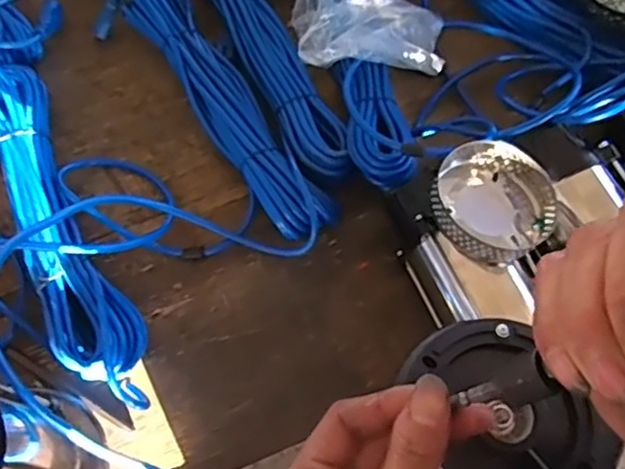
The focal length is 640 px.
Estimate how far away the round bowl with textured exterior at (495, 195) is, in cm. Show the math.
Edge pixels: (431, 202), (558, 202)
Actual size: about 11.2 cm
Apparent size = 558 - 431 = 127 px
Depth = focal length * actual size / apparent size = 640 * 11.2 / 127 = 56.4 cm
